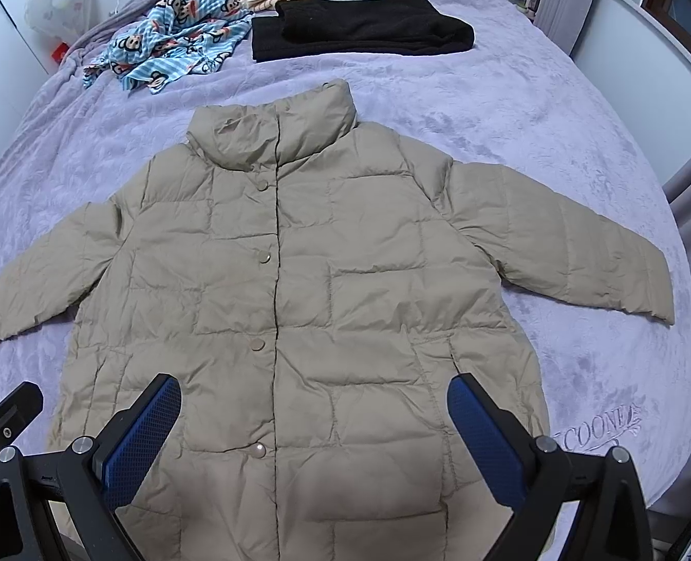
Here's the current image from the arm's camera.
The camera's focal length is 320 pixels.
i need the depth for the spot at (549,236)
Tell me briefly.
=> 0.325 meters, roughly.
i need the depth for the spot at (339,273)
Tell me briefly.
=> 0.324 meters, roughly.
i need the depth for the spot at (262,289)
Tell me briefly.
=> 0.318 meters, roughly.
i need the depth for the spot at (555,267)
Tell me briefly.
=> 0.313 meters, roughly.
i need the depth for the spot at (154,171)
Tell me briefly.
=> 0.360 meters, roughly.
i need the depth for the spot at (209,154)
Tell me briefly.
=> 0.366 meters, roughly.
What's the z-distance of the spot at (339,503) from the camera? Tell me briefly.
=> The depth is 0.216 meters.
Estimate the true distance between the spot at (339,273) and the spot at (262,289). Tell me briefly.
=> roughly 0.081 meters
